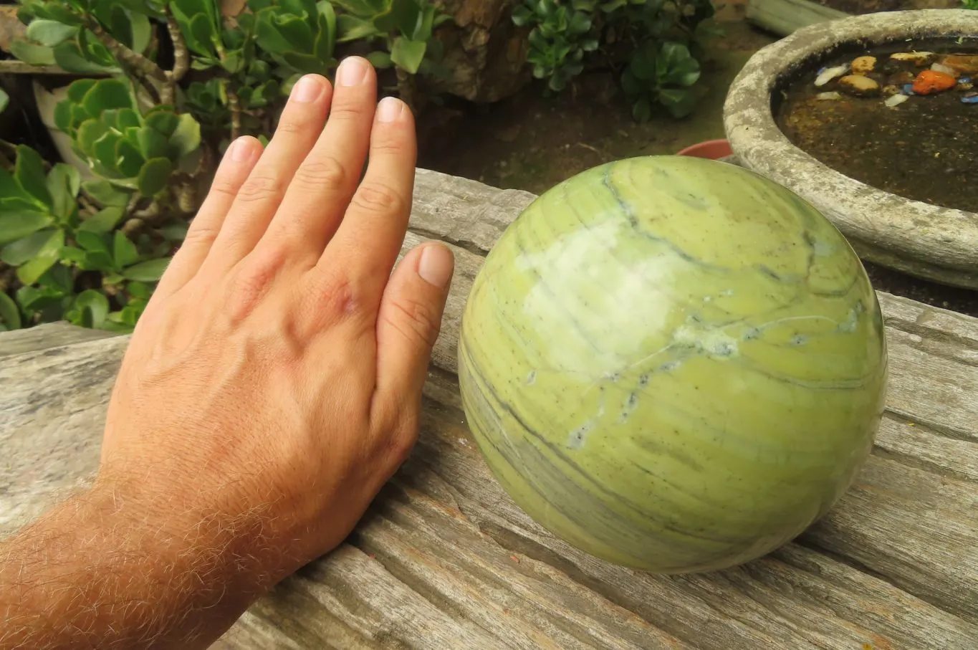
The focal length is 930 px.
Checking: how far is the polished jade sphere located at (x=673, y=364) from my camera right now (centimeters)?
33.6 centimeters
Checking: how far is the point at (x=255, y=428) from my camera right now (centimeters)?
42.4 centimeters
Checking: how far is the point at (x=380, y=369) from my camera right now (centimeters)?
44.7 centimeters
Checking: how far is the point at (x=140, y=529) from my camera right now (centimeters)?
39.1 centimeters
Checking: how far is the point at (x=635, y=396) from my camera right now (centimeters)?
33.9 centimeters
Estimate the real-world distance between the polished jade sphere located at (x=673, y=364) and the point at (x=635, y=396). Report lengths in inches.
0.7 inches
